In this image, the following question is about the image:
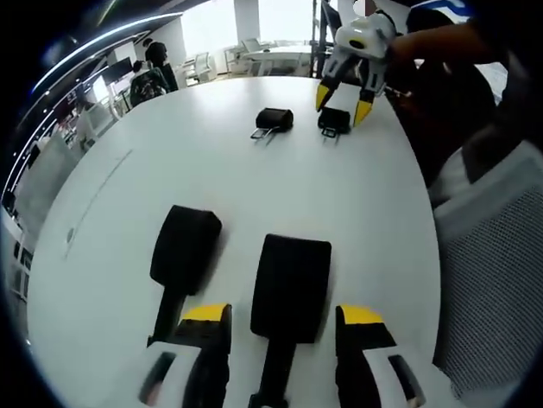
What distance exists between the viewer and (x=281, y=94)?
0.371m

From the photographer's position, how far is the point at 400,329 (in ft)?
0.313

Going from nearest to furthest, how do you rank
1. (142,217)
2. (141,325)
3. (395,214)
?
(141,325)
(395,214)
(142,217)

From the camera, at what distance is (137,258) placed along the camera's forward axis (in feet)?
0.519

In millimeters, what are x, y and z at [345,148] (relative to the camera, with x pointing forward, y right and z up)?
(230, 101, 78)

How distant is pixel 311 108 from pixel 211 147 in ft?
0.654

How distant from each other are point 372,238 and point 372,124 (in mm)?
234

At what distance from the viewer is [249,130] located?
0.273m

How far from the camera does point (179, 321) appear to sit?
120 mm

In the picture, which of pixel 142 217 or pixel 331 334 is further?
pixel 142 217

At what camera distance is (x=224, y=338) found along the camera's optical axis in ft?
0.232

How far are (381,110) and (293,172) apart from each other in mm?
301

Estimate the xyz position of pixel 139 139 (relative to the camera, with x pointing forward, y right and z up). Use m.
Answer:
(0.343, -0.323, 0.163)

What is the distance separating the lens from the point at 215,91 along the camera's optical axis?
45.7cm

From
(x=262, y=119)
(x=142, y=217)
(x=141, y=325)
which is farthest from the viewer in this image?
(x=262, y=119)

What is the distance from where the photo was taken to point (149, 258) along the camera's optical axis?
0.517 feet

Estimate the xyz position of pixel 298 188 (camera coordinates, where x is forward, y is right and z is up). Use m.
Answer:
(0.191, 0.028, 0.016)

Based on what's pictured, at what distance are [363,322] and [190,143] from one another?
31.8cm

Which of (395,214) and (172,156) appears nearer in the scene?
(395,214)

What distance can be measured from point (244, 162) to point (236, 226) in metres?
0.091

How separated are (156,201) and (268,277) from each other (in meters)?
0.181

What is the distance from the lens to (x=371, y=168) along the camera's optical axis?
203 mm
